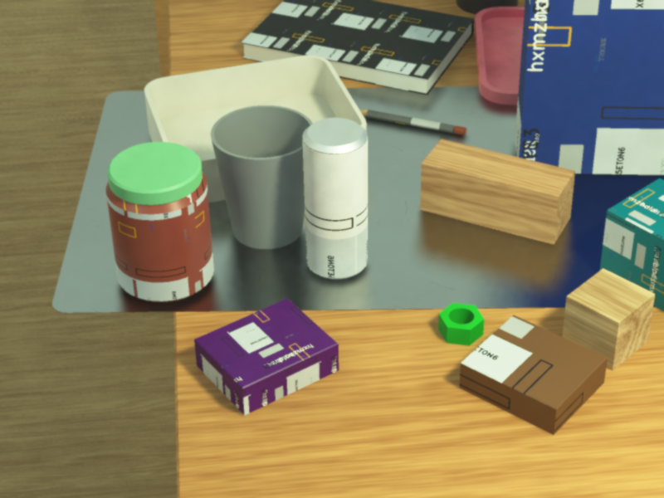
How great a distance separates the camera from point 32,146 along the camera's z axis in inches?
119.78

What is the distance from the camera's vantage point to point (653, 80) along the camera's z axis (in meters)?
1.263

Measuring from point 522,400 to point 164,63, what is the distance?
6.163 feet

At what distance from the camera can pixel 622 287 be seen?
3.626ft

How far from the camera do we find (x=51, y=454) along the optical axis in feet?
7.467

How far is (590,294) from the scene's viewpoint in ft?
3.606

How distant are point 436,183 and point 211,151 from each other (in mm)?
239

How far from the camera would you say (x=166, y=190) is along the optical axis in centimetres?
111.1

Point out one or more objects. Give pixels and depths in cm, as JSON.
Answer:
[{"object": "can", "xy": [335, 197], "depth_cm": 114.5}, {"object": "cup", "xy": [262, 182], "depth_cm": 118.2}]

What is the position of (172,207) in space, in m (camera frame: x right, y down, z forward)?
(-0.128, -0.034, 1.121)

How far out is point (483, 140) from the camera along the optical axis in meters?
1.377

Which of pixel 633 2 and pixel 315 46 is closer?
pixel 633 2

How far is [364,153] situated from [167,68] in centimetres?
172.7

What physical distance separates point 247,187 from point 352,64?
1.067ft

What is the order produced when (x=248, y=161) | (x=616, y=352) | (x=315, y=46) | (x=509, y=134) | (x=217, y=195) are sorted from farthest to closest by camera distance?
(x=315, y=46) → (x=509, y=134) → (x=217, y=195) → (x=248, y=161) → (x=616, y=352)

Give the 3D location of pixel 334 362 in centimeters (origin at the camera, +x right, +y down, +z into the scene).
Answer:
(0.2, 8.9, 109.6)

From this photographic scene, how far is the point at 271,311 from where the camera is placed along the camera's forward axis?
3.676ft

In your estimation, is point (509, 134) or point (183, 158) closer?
point (183, 158)
